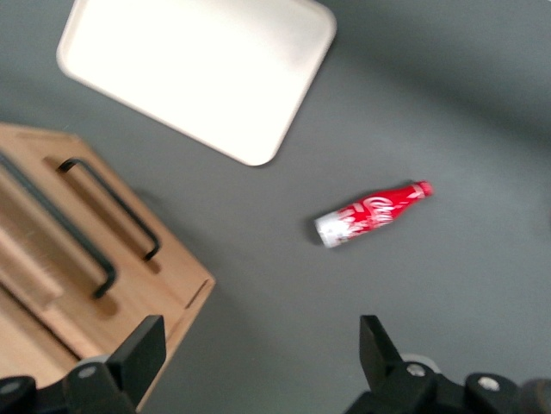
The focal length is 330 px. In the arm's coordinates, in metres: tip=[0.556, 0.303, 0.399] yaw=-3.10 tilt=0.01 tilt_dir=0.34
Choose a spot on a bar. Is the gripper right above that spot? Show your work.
Bar: at (71, 229)
Spot straight below the gripper: (277, 207)
Offset right in the picture: about -0.188 m
Offset up in the picture: about 0.015 m, ignoring height (the point only appears below the landing spot because of the viewpoint)
Picture right, in the arm's axes = (cos(yaw), sin(yaw)) = (cos(-3.10), sin(-3.10)) = (-0.999, -0.042)
Picture up, in the arm's axes = (-sin(yaw), cos(yaw)) = (0.042, -0.999)
Move = offset right * picture right + offset up * picture up = -0.188 * (-0.999, -0.042) + 0.015 * (0.042, -0.999) = (0.188, -0.007) m
New position = tip + move = (0.556, 0.303) + (0.188, -0.007) = (0.744, 0.296) m
Length of the move = sqrt(0.188^2 + (-0.007)^2) = 0.188 m
Lined up (within 0.02 m)? 0.188 >= 0.02, so no
